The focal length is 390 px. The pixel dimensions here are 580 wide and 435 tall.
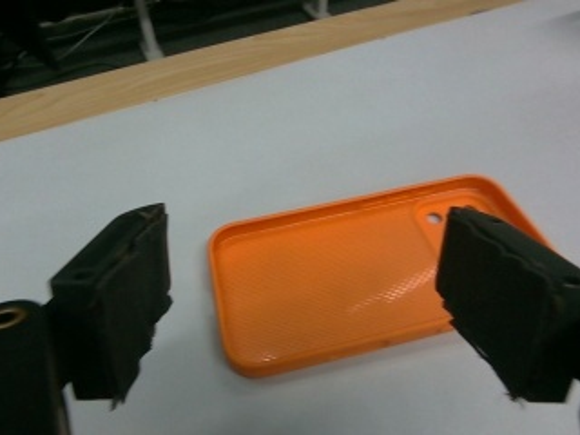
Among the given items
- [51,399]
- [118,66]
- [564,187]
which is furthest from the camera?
[118,66]

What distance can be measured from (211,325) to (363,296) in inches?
2.73

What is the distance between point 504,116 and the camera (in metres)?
0.270

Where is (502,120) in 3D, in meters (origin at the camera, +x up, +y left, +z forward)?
(0.064, -0.140, 0.267)

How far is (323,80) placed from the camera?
29.7cm

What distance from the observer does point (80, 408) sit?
0.146m

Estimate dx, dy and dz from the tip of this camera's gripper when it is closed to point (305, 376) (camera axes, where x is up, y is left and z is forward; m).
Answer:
(-0.056, -0.003, 0.044)

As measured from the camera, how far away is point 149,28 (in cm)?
146.7

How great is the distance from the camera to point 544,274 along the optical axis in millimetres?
72

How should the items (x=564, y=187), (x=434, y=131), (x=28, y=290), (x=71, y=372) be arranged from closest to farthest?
(x=71, y=372) → (x=28, y=290) → (x=564, y=187) → (x=434, y=131)

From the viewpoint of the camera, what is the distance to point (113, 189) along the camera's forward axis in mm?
223

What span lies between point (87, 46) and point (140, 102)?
1.604 metres

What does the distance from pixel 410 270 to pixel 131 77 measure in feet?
0.930

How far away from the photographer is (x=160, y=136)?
25.4 centimetres

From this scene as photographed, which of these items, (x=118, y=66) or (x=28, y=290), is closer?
(x=28, y=290)

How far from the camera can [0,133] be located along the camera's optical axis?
0.283 metres

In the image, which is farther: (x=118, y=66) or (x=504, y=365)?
(x=118, y=66)

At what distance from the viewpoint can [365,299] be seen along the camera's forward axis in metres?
0.179

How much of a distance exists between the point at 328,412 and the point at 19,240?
17.6 centimetres

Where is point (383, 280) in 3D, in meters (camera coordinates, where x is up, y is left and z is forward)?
(-0.029, -0.043, 0.186)

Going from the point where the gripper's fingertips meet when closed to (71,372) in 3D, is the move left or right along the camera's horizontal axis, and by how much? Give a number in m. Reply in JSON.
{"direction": "left", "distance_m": 0.042}

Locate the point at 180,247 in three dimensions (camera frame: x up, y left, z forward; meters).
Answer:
(-0.015, 0.056, 0.197)

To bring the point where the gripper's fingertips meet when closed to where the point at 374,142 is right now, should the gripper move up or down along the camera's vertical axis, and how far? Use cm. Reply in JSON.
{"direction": "up", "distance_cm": 5.5}

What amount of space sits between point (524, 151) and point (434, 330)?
5.68 inches

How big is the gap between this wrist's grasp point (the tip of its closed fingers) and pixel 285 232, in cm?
8.9

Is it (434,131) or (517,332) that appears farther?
(434,131)

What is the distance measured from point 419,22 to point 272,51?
6.04 inches
